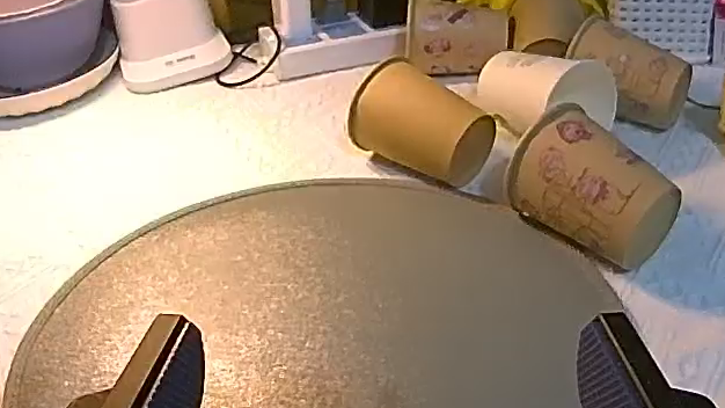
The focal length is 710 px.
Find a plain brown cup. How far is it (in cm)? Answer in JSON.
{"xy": [420, 119], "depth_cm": 44.6}
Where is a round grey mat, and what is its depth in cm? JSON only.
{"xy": [352, 364], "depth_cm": 32.6}
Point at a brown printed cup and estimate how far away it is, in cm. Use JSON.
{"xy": [591, 182], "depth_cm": 36.5}
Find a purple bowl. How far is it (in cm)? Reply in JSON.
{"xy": [29, 31], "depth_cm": 54.2}
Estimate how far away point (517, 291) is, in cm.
36.6
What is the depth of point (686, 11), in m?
0.580
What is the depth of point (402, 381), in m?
0.315
